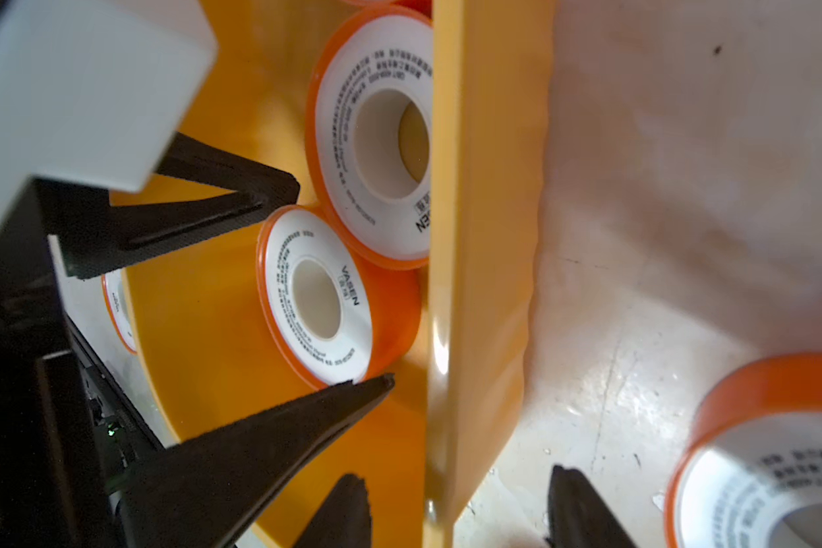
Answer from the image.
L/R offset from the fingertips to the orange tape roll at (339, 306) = Left: 4.7 cm
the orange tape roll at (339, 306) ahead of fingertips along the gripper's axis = 8.0 cm
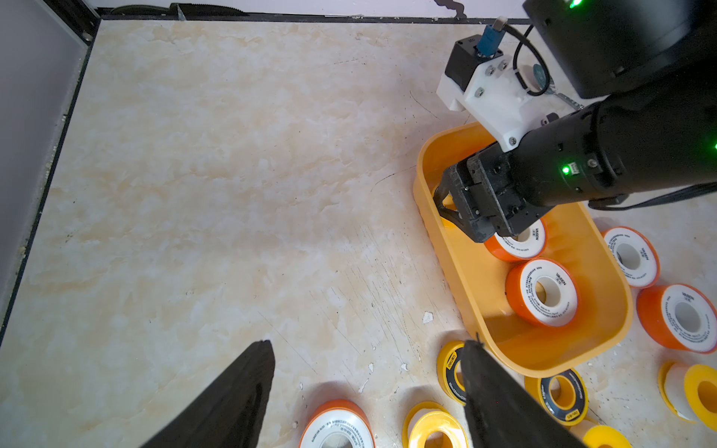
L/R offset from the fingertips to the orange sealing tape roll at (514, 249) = Right: 17.5 cm
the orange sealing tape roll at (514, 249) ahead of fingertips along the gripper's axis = 17.7 cm
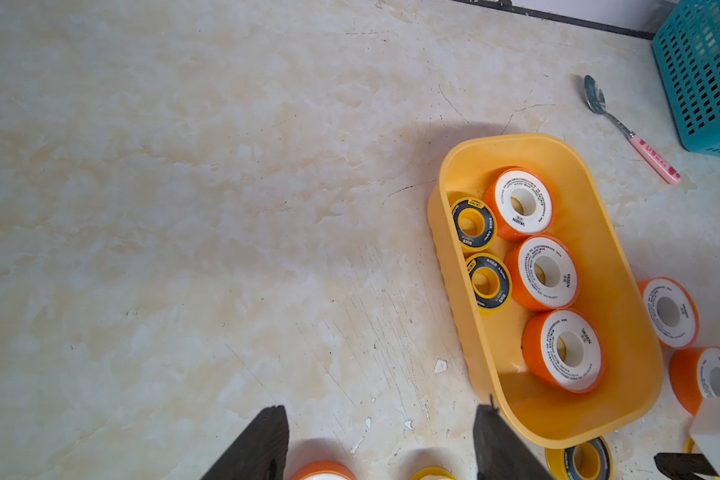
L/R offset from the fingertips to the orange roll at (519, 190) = Right: 15.5 cm
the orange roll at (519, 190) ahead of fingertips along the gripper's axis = 25.9 cm
